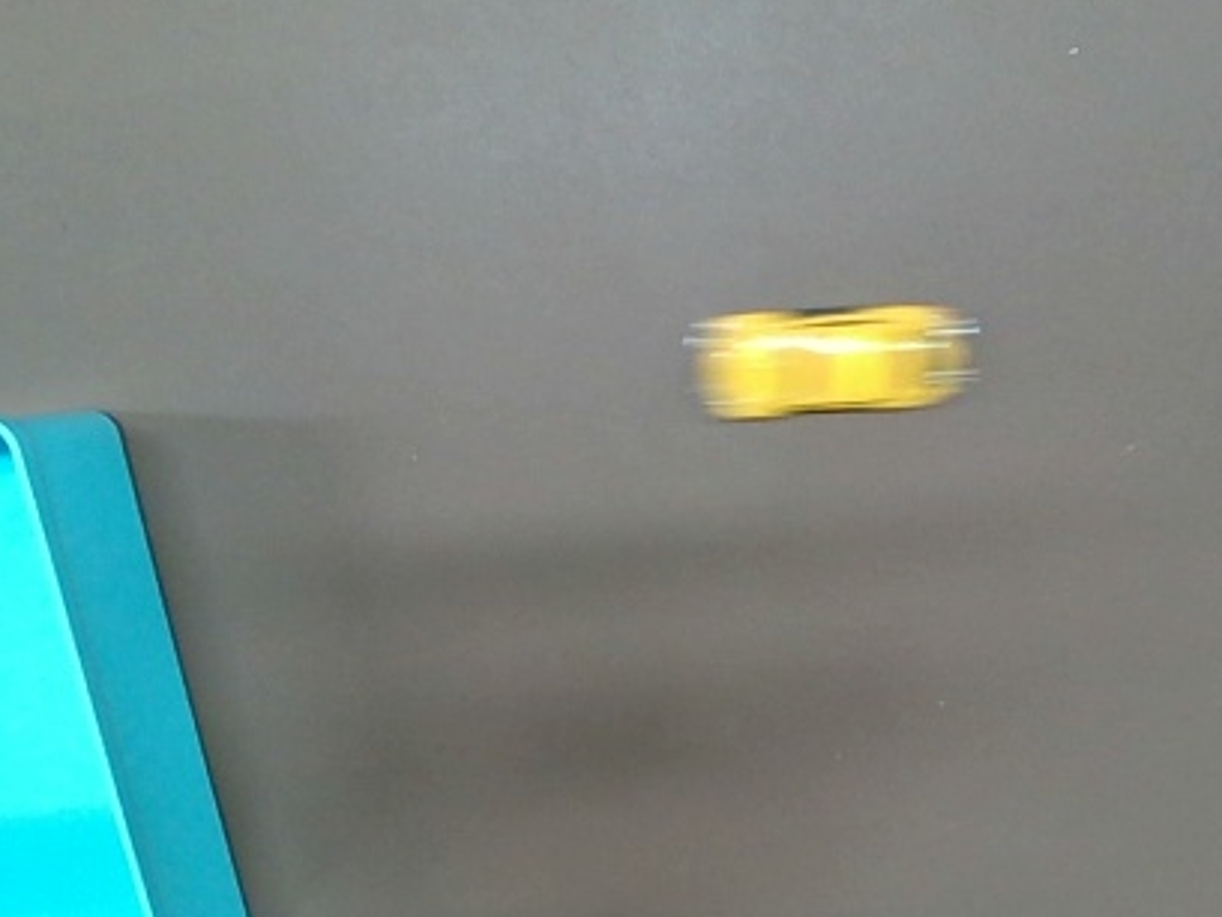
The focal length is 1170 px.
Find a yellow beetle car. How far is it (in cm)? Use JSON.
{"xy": [804, 361], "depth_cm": 54.2}
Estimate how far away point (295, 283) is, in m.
0.535
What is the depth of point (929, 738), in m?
0.593
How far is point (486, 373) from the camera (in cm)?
54.5
